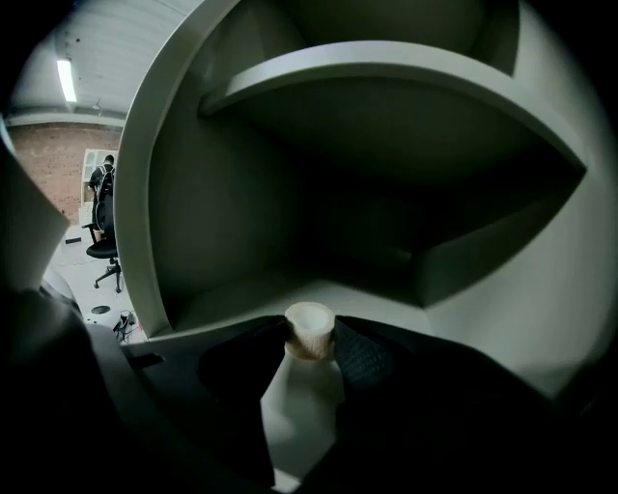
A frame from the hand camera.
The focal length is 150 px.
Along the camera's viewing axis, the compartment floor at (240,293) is 17.0 centimetres out.
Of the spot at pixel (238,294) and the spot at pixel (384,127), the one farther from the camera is the spot at pixel (238,294).
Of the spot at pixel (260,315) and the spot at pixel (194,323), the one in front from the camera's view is the spot at pixel (194,323).
